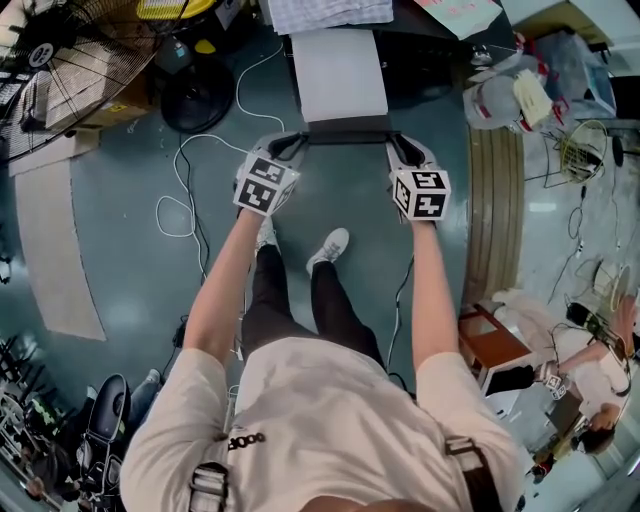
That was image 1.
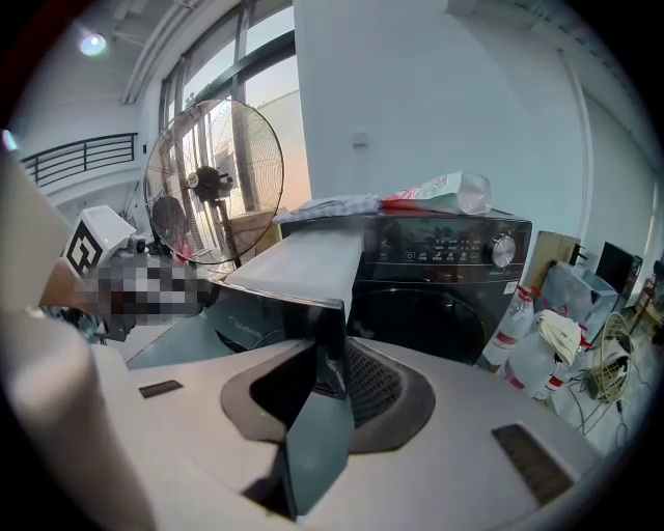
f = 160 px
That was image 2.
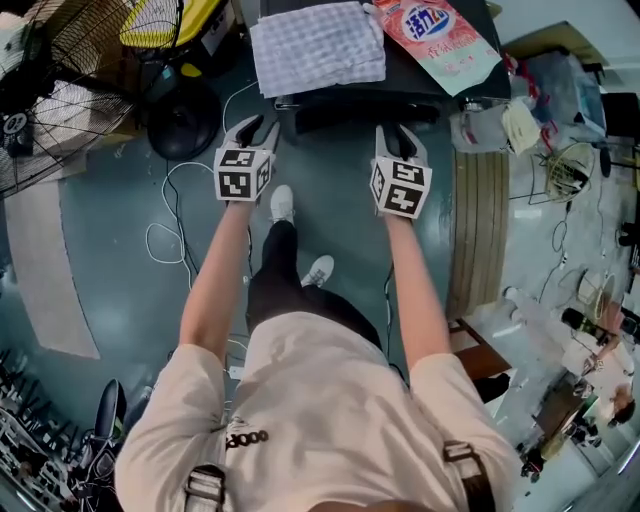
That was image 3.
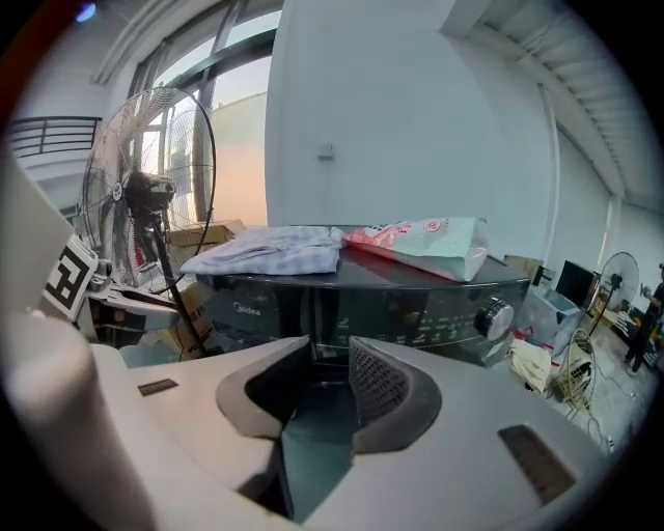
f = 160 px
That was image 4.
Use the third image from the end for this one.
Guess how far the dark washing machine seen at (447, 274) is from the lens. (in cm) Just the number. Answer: 28.3
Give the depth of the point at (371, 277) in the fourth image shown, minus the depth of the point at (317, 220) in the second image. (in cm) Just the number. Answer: -14.9
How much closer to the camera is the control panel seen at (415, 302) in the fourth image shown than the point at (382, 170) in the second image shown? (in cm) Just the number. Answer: 70.7
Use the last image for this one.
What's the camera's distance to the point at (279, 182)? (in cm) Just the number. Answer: 86.3
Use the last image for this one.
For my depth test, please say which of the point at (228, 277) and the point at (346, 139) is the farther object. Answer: point at (346, 139)
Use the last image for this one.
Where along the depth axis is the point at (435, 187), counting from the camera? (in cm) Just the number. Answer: 76.6
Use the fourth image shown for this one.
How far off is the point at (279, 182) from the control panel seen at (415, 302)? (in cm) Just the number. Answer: 96.8
